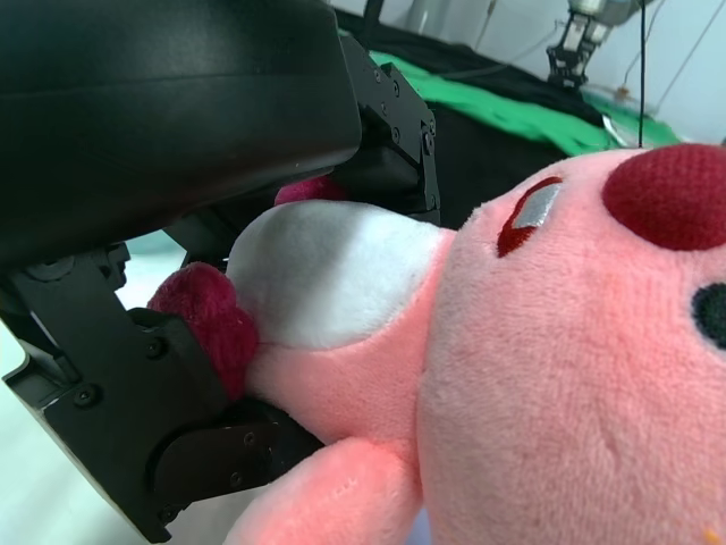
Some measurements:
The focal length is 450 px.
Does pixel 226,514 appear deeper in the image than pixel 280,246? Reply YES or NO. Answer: YES
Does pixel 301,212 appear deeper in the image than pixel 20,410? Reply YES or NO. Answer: NO
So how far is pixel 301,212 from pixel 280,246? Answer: Best guess: 0.4 in.
